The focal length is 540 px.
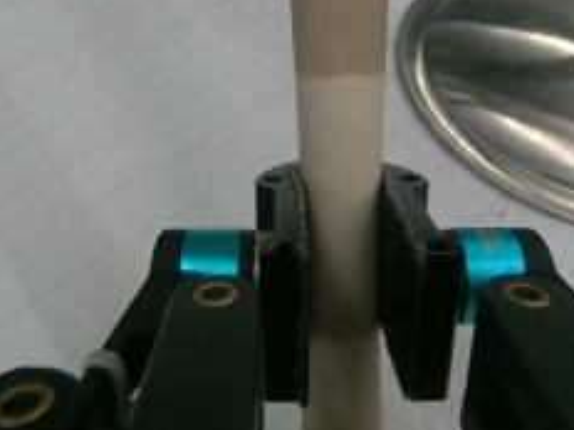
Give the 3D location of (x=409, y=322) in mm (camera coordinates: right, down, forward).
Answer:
(17, 15, 78)

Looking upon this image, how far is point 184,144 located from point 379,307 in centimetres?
10.7

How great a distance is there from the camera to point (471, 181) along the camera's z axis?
167 millimetres

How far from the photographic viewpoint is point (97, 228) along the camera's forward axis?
0.520ft

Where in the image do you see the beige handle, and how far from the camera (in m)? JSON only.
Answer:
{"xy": [340, 95], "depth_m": 0.077}

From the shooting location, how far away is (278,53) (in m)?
0.201

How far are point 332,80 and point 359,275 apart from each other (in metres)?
0.032

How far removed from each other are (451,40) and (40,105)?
0.495ft

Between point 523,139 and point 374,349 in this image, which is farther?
point 523,139

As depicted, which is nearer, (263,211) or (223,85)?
(263,211)

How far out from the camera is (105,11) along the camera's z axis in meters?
0.217

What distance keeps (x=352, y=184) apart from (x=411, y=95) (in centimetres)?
11.5

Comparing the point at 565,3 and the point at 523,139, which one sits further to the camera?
the point at 565,3

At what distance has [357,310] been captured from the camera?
0.089 m

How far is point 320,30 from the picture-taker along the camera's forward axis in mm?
75

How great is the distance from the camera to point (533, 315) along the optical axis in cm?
6.5

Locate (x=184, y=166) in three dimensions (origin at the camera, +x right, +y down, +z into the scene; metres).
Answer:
(-0.033, -0.015, 0.171)

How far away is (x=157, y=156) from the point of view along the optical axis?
0.570 feet
